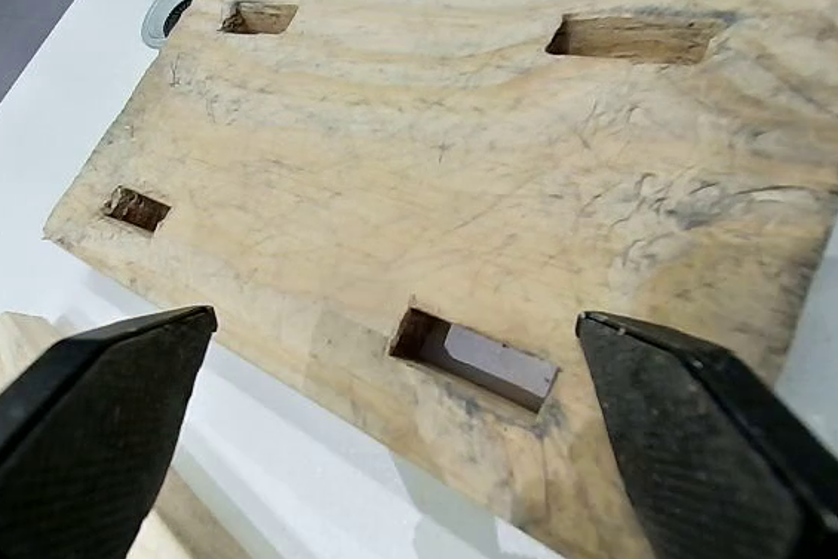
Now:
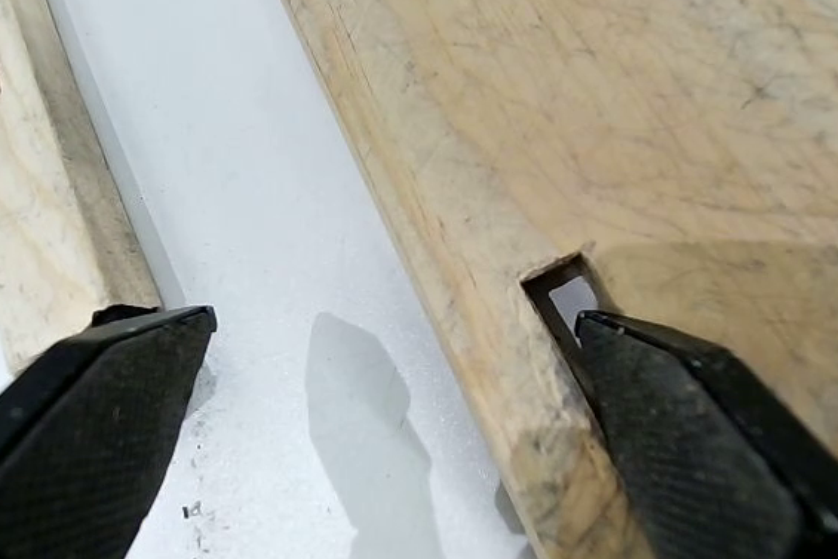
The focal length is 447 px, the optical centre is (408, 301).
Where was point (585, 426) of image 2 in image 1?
moved
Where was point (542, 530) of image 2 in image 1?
moved
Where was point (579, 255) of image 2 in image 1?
moved
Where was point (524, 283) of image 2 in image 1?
moved
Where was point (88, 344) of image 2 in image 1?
on the gripper
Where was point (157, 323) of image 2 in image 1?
on the gripper
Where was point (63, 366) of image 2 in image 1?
on the gripper
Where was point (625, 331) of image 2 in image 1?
on the gripper
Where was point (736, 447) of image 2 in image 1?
on the gripper
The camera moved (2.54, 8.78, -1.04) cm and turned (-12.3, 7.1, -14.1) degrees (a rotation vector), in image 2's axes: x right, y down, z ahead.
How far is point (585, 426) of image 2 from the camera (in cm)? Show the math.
Match in image 1: it moved, so can't triangulate
Depth: about 8.7 cm
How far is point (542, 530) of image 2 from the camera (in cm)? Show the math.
Match in image 1: it moved, so can't triangulate
Depth: about 8.1 cm
